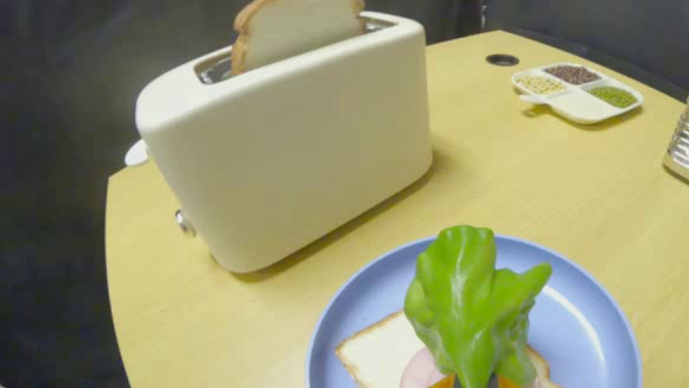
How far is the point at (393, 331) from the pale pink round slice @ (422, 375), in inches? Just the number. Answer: 1.5
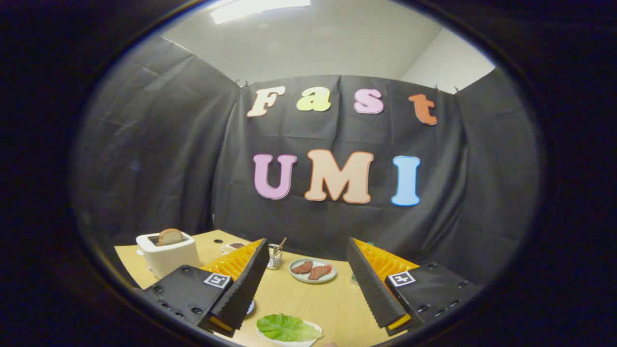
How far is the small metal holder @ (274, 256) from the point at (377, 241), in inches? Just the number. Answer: 21.4
